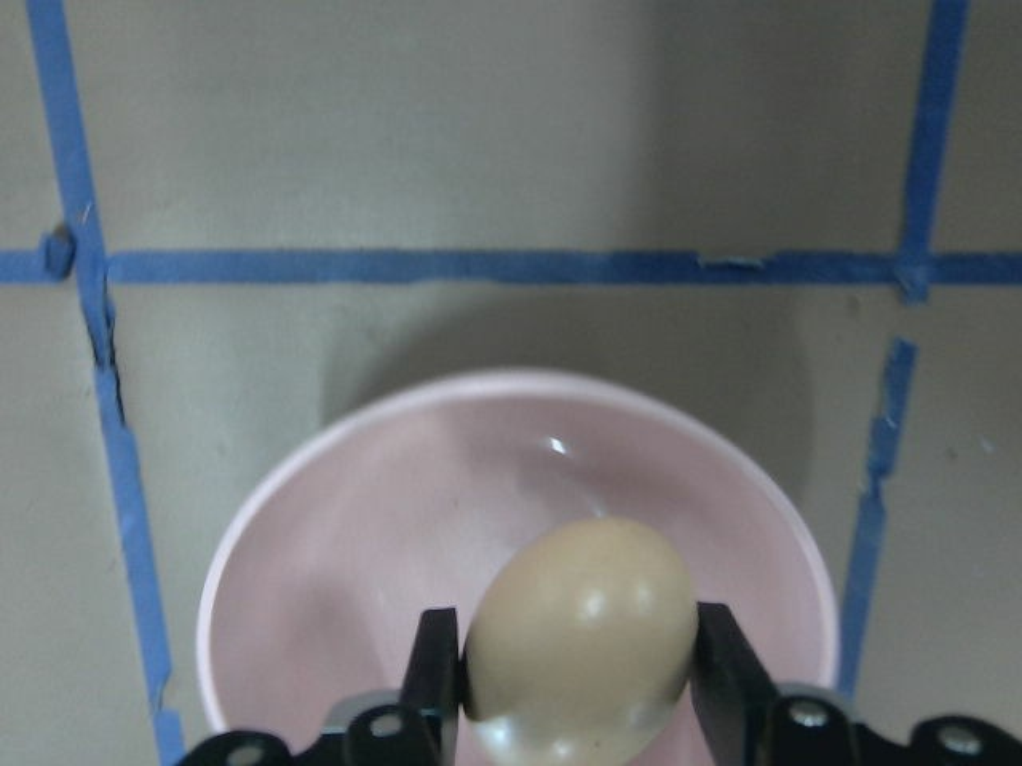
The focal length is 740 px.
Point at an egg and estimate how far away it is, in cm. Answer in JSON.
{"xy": [580, 642], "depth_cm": 13.8}
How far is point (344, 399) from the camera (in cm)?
22.6
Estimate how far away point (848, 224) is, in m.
0.211
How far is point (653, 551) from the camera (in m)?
0.147
